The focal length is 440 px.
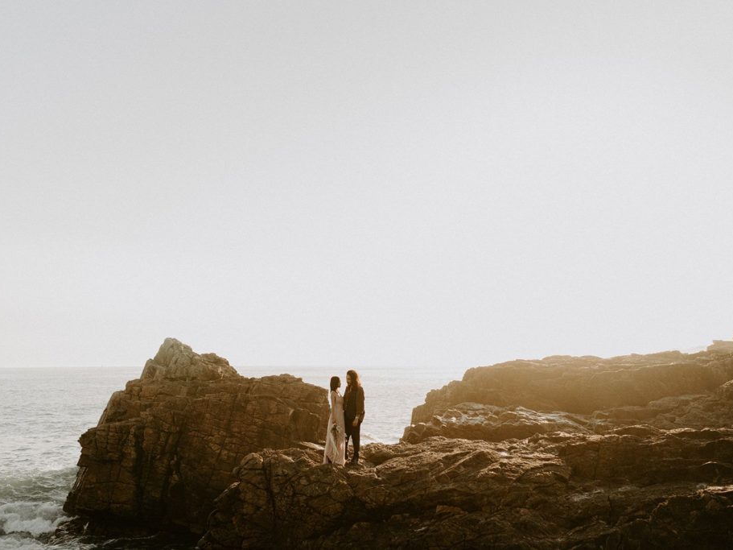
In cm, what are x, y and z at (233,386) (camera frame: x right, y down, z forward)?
(-797, 677, 2673)

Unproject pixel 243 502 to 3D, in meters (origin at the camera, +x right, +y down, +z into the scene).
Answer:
(-4.50, 8.34, 16.25)

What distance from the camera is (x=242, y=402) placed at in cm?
2566

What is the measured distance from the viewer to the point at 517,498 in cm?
1393

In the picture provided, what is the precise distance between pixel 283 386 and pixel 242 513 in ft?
36.9

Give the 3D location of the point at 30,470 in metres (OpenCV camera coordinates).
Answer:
(-26.82, 15.67, 35.90)

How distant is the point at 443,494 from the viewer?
14.5 m

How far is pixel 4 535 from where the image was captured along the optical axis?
24.3 meters

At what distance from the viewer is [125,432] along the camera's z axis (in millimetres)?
24904

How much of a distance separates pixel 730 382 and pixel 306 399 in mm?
22739

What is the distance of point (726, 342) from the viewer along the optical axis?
54920 millimetres

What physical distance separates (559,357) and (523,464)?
23.2 meters

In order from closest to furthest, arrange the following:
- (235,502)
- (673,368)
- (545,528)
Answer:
(545,528) < (235,502) < (673,368)

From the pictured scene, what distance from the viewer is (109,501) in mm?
24098

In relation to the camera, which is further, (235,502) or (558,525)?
(235,502)

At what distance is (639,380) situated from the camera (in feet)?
87.7

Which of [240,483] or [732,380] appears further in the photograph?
[732,380]

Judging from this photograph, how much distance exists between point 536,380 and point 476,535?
19.0 metres

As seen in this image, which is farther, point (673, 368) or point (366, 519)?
point (673, 368)

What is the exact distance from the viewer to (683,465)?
14227 millimetres

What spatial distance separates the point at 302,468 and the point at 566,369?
22.2m

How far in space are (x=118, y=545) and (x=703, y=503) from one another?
24460 millimetres

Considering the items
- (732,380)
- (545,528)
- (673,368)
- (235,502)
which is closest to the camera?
(545,528)
